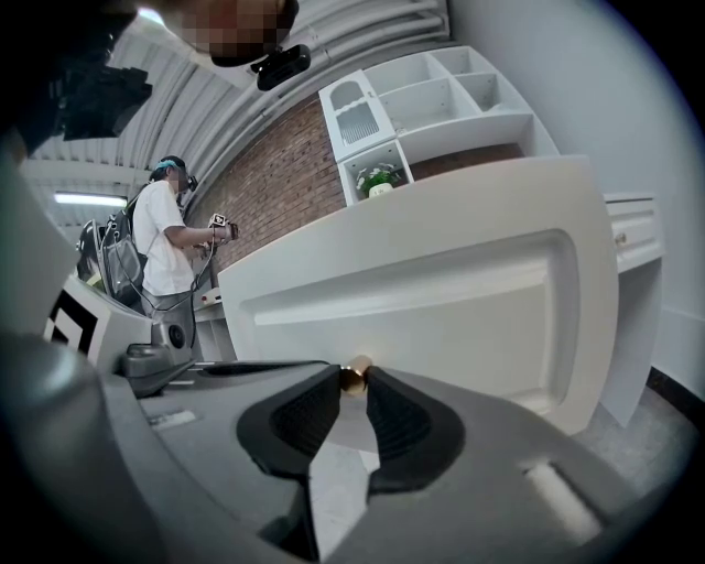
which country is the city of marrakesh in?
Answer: marrakesh is in morocco.
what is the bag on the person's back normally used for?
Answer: it's used for carrying belongings on your back.
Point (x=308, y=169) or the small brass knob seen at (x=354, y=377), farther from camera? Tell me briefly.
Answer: Point (x=308, y=169) is further.
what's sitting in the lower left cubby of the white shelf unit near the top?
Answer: it's a small potted plant with green leaves and white flowers.
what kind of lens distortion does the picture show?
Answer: strong fisheye distortion
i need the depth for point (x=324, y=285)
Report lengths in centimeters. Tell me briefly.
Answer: It's roughly 11.7 centimetres from the lens.
